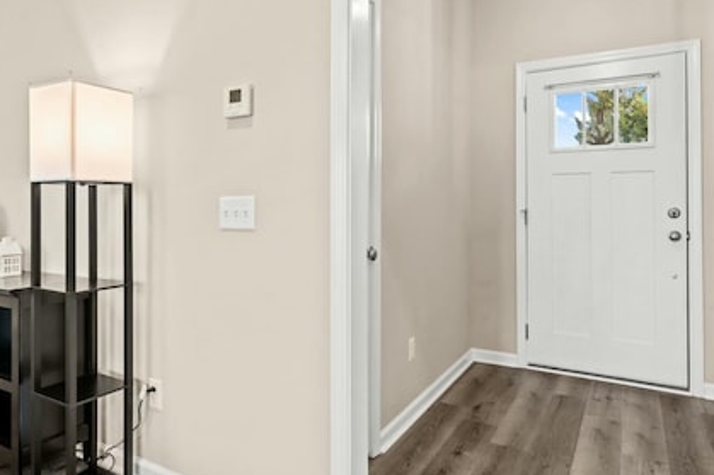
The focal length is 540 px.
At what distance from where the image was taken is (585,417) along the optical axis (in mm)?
2986

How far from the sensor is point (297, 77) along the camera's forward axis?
178 centimetres

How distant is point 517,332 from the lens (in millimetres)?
3854

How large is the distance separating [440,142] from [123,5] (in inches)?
75.1

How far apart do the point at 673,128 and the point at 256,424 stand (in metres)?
2.95

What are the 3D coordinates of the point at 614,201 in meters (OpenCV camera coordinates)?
(1.62, -0.23, 3.51)

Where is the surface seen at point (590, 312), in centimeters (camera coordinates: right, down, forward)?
(150, 48, 362)

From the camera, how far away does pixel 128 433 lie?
211cm

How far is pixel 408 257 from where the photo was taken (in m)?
2.88

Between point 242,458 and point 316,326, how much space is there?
596 mm

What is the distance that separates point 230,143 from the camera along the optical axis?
6.35 feet

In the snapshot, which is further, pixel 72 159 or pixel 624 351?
pixel 624 351

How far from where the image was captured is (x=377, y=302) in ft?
7.88

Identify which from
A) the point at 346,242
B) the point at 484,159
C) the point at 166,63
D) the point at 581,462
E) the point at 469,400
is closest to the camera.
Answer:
the point at 346,242

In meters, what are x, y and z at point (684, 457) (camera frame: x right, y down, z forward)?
(1.46, 0.98, 2.56)

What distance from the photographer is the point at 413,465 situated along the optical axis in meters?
2.44

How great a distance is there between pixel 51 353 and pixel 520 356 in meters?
2.91

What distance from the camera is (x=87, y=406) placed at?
2234mm

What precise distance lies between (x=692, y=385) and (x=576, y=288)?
82 centimetres

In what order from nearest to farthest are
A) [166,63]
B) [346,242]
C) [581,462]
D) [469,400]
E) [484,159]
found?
1. [346,242]
2. [166,63]
3. [581,462]
4. [469,400]
5. [484,159]

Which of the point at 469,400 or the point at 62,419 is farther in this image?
the point at 469,400

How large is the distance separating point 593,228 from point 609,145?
541 mm

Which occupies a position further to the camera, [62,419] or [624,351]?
[624,351]
